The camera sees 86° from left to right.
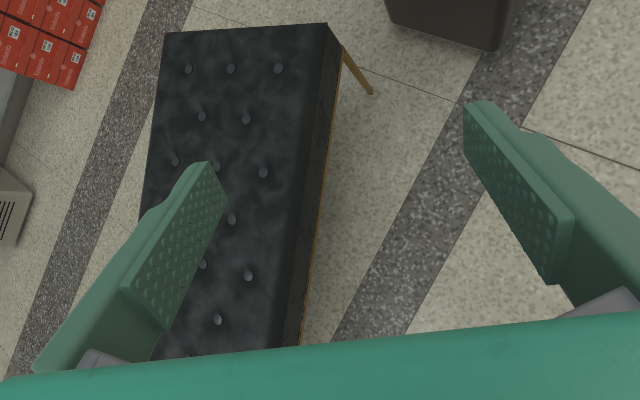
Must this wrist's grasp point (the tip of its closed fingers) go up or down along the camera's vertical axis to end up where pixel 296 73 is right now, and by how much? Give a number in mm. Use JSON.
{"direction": "up", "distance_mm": 240}

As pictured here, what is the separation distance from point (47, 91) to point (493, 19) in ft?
6.578

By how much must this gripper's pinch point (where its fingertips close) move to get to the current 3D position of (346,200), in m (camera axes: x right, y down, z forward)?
(0.080, 0.020, 0.960)

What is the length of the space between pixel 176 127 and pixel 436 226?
747mm

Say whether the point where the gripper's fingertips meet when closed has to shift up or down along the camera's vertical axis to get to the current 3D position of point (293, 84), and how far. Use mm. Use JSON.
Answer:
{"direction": "up", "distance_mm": 218}

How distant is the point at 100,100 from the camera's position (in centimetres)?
157.2

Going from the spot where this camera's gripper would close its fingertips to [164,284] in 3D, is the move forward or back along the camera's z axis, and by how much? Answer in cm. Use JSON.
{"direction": "back", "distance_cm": 3.9}

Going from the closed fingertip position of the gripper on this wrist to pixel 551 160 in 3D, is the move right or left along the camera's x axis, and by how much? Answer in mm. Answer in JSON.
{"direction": "right", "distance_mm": 54}

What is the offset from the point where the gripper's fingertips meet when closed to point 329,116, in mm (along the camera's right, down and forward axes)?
(16, -173, 640)

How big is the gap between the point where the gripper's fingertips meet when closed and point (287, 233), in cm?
56.4

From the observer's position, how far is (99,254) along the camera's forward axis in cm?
152.7

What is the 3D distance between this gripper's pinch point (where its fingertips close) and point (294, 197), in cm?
55.8

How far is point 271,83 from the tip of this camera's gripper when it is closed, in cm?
63.2

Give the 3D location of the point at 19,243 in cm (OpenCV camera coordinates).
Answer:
(-153.5, 22.2, 175.3)

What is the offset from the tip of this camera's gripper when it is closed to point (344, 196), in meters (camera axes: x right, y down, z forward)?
(0.074, 0.007, 0.963)

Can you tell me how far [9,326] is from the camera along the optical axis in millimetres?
1752

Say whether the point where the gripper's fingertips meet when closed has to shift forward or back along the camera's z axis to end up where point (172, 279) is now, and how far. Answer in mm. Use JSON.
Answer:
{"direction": "back", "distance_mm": 35}

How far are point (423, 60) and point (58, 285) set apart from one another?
1851 mm

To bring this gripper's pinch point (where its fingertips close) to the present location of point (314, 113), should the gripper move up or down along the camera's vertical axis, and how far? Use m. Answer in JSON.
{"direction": "up", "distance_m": 0.161}

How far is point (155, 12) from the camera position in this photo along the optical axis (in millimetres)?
1466
